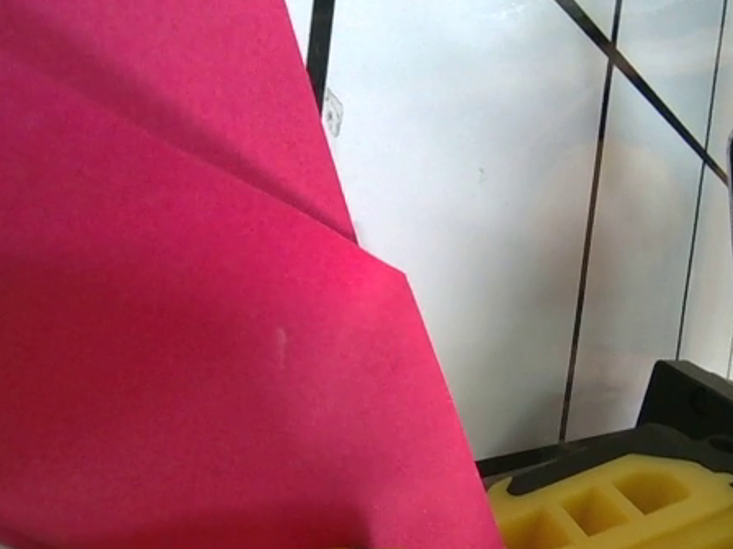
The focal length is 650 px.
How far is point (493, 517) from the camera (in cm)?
11.0
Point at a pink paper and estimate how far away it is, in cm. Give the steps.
Pixel: (113, 361)
Opposite edges: (18, 546), (232, 175)
Size in the image = sqrt((232 - 18)^2 + (546 - 175)^2) = 428 px
Physical size ≈ 4.6 cm
Distance = focal length * physical size / size in the image = 650 * 4.6 / 428 = 7.0 cm
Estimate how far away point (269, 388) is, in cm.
8.2
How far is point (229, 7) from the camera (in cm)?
7.3
